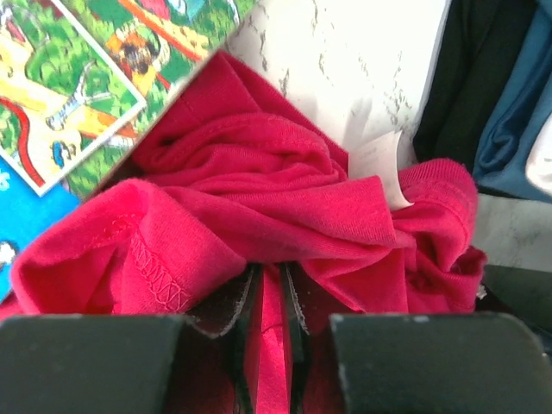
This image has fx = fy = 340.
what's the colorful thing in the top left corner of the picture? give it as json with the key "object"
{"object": "item with colorful cartoon illustrations"}

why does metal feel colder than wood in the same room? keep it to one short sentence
metal conducts heat away from your skin faster than wood does.

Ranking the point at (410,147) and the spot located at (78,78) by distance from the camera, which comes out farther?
The point at (410,147) is further away.

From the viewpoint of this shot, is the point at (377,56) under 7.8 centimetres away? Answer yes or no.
No

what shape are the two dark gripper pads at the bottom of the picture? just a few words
roughly rectangular, rounded corners

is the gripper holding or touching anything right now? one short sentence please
it looks like the gripper is touching the bunched-up red fabric.

